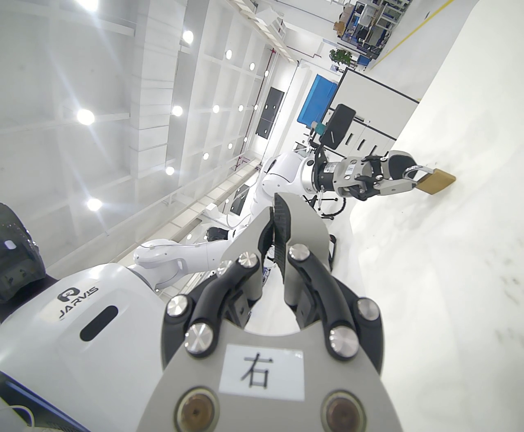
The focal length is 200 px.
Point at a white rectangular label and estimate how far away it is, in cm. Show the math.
Position in the image: (251, 371)
Endpoints: (222, 368), (304, 376)
Size in the image = sqrt((304 - 222)^2 + (376 - 368)^2) = 82 px
Actual size ≈ 2.2 cm
Distance = focal length * actual size / size in the image = 200 * 2.2 / 82 = 5.4 cm
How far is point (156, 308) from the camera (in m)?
0.399
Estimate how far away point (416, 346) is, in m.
0.215
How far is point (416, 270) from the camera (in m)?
0.269
